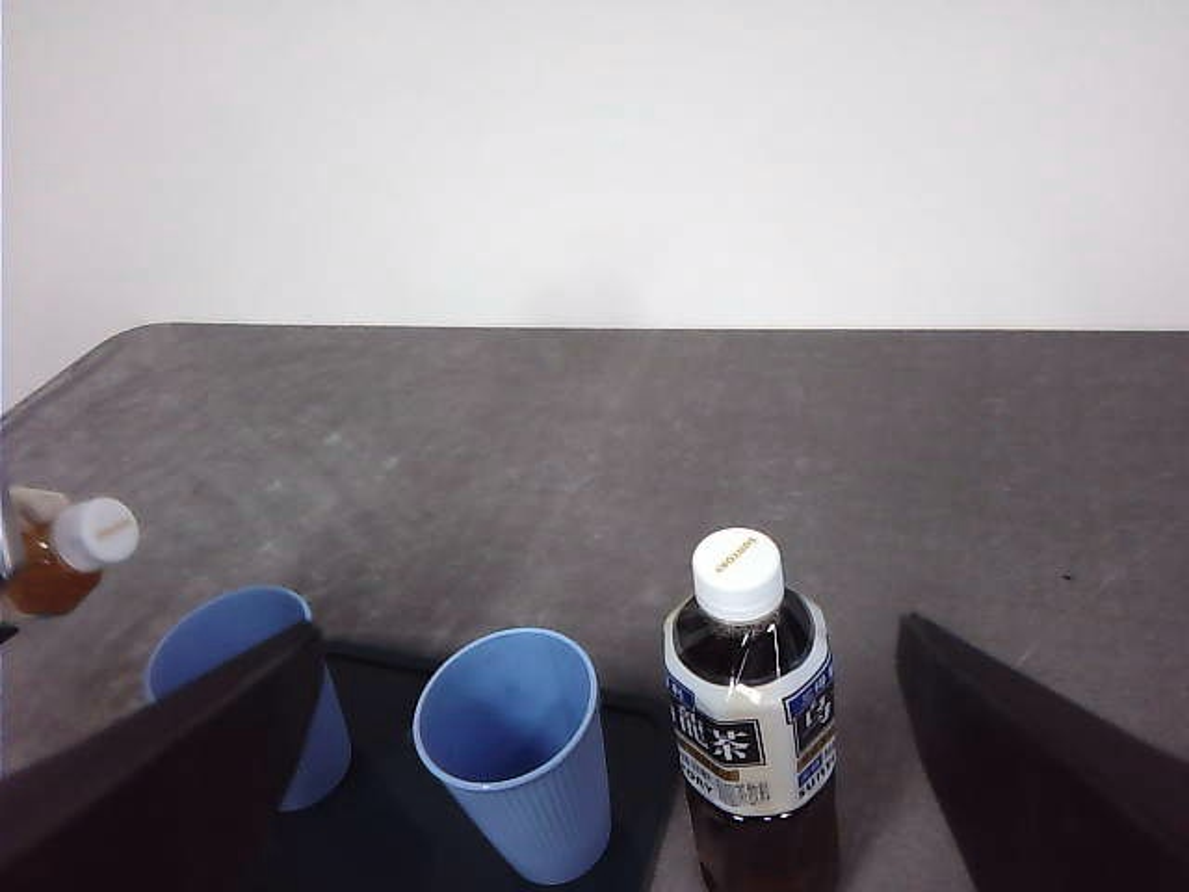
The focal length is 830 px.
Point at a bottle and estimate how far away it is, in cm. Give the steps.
Position in the image: (749, 664)
Endpoints: (673, 717), (832, 706)
Span in pixels = sqrt((832 - 673)^2 + (717 - 706)^2) = 159 px
Physical span: about 5.8 cm
Depth = focal length * physical span / span in pixels = 830 * 5.8 / 159 = 30.3 cm
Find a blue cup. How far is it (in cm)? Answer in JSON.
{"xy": [506, 720], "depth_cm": 42.1}
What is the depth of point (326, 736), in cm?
44.9
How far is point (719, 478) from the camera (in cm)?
62.8
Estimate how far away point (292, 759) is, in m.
0.113
